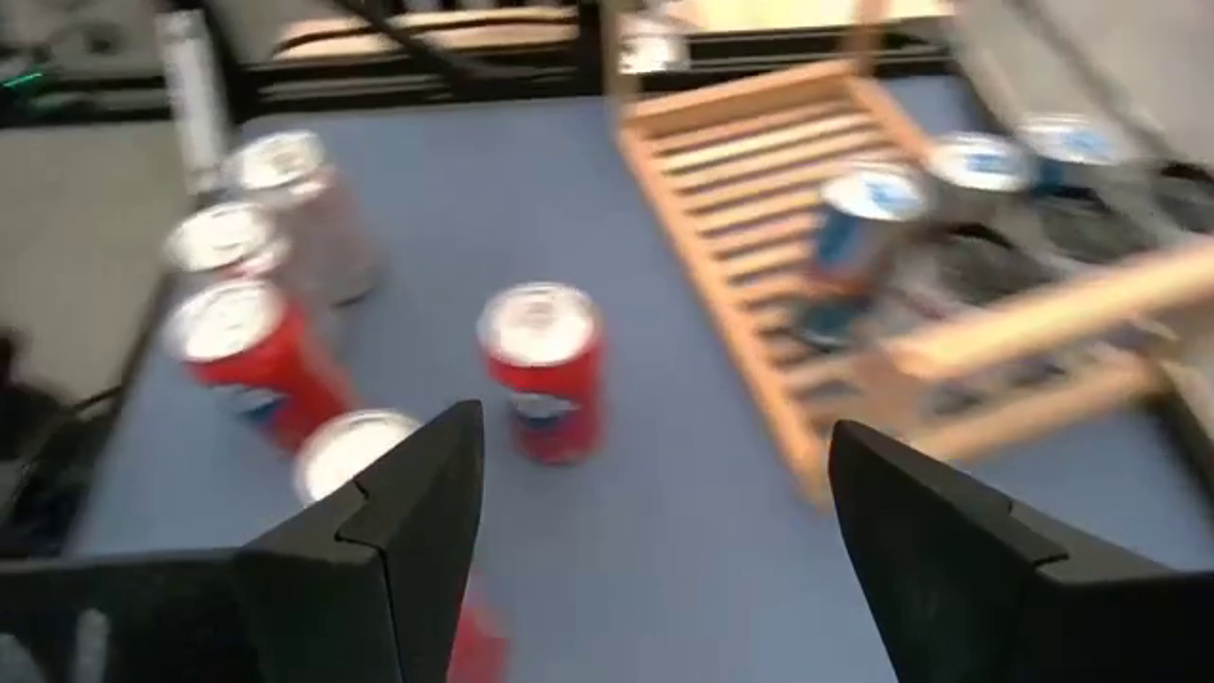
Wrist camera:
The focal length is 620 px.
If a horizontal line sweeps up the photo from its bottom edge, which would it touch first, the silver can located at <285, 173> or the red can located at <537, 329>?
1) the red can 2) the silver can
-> 1
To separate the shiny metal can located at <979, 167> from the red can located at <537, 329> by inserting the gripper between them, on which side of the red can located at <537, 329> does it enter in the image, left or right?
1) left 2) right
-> 2
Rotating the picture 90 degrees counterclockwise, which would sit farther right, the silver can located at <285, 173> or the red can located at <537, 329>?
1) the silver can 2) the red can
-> 2
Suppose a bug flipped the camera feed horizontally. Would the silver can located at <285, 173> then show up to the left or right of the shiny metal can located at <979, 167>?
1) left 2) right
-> 2
